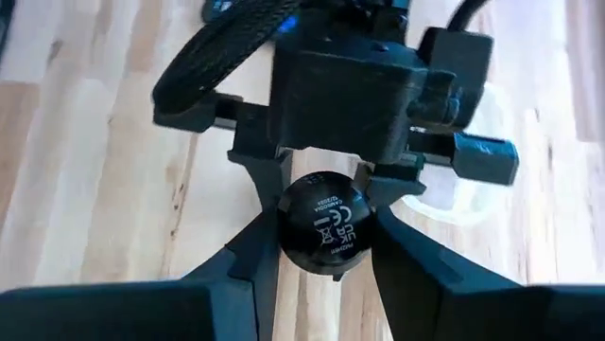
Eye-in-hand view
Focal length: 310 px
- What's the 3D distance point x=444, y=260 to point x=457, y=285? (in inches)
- About 0.4 in, straight-line.
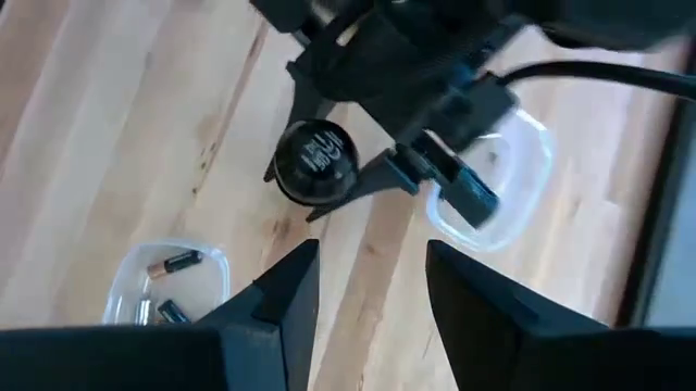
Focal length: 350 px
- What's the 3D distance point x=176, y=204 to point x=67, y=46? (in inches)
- About 7.5 in, straight-line.
